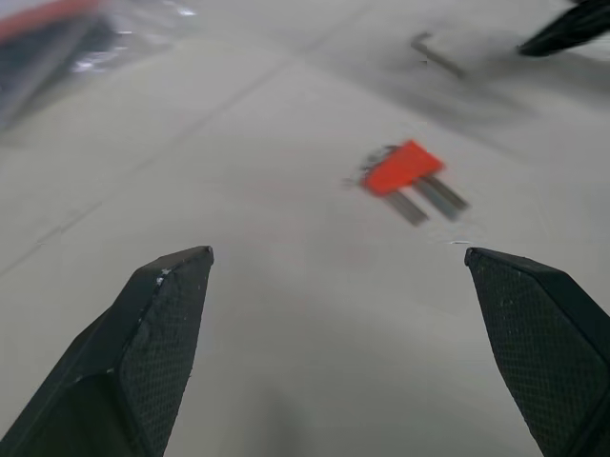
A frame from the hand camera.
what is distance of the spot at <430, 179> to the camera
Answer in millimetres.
about 238mm
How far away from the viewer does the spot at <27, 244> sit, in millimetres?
about 205mm
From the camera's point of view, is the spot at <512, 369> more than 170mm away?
no
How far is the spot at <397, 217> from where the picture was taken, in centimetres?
about 22.0cm
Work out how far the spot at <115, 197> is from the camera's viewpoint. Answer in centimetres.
about 22.6cm
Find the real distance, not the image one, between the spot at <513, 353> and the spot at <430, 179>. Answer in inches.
about 6.8in
